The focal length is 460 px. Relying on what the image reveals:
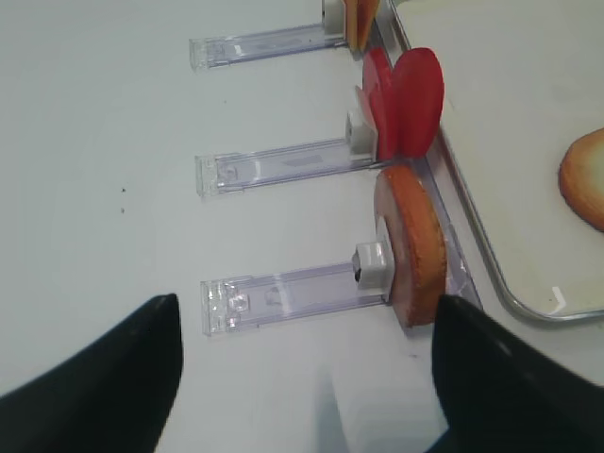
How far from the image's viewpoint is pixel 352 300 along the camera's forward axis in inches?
12.54

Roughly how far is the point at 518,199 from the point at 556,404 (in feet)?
1.019

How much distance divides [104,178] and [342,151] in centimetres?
20.0

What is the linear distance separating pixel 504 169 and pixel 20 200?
15.38 inches

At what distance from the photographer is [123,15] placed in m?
0.501

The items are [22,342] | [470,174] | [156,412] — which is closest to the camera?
[156,412]

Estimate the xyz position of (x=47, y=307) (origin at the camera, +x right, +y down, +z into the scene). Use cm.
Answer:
(-18.1, 7.2, 33.1)

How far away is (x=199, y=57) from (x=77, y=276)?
239 millimetres

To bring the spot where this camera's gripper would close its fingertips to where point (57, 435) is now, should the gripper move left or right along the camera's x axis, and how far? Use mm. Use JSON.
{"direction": "left", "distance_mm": 34}

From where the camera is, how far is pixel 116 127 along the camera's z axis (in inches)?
16.43

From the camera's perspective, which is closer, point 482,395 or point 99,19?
point 482,395

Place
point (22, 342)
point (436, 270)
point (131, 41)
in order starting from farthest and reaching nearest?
point (131, 41)
point (22, 342)
point (436, 270)

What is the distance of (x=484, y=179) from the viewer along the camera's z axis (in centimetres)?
36.3

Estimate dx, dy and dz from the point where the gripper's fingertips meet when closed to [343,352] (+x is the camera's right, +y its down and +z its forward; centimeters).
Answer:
(2.6, 6.8, 18.1)

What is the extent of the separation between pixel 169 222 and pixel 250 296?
92 mm

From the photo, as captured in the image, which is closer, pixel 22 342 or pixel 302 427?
pixel 302 427

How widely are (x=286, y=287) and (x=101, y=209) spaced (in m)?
0.165

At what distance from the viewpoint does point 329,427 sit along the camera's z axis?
280 millimetres

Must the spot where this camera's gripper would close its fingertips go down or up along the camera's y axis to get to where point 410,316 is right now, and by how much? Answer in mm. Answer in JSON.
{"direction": "down", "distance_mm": 34}

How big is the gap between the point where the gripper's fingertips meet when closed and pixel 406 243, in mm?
132

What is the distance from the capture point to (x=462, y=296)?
1.032 feet

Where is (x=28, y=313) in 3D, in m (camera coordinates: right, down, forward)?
(-0.194, 0.076, 0.329)

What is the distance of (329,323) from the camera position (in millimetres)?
312

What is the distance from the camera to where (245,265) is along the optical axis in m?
0.338

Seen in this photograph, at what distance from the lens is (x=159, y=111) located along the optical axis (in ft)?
1.392

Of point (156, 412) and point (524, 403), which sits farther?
point (156, 412)

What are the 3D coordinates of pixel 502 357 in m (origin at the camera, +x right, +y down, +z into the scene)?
(0.036, 0.028, 0.085)
